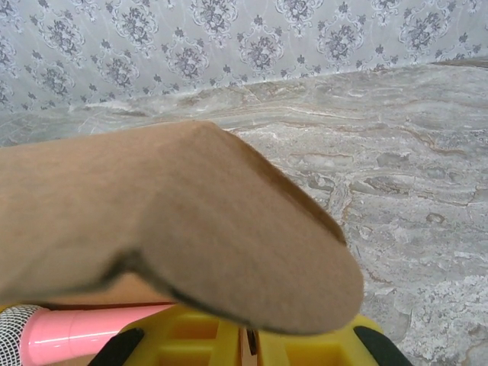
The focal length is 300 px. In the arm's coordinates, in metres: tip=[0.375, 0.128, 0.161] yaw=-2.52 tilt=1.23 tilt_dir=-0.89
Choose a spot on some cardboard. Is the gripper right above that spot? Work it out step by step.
Cardboard: at (175, 205)
Spot straight below the gripper: (248, 296)
Offset right in the image ≈ -0.003 m
Offset up in the image ≈ -0.010 m, after correcting for the viewing angle (in raw pixels, the point is above the landing spot)
Image right, in the arm's axes = (cos(yaw), sin(yaw)) = (cos(-2.52), sin(-2.52)) = (-0.813, -0.582)
Image up, in the arm's axes = (-sin(yaw), cos(yaw)) = (0.582, -0.813)
Move = offset right · image right + offset up · image up = -0.003 · (-0.813, -0.582) + (-0.010) · (0.582, -0.813) = (-0.003, 0.010) m
Goal = tip + move = (0.375, 0.128) + (-0.003, 0.010) = (0.372, 0.138) m
Length of the move = √((-0.003)² + 0.010²) = 0.010 m
Lined up (within 0.02 m)? 0.010 < 0.02, so yes
